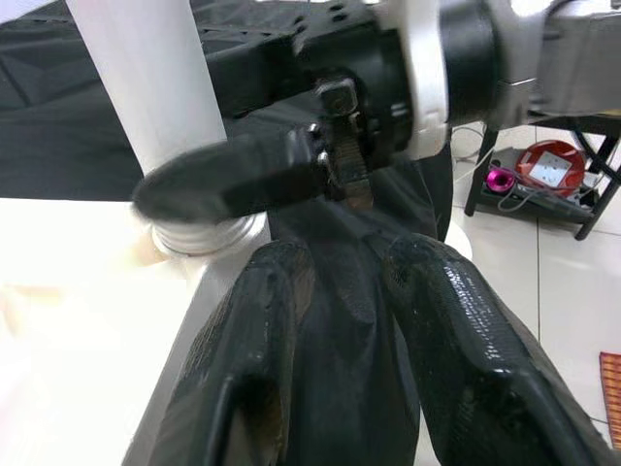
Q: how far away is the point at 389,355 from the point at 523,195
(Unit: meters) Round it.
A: About 0.99 meters, straight-line.
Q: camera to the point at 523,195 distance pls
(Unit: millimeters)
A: The point at 523,195 sits about 1010 millimeters away.
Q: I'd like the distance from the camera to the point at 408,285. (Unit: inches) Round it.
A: It's about 3 inches away.
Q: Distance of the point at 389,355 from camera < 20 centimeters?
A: yes
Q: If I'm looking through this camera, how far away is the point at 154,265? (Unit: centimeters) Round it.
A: The depth is 17 centimeters.
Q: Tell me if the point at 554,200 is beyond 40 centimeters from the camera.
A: yes
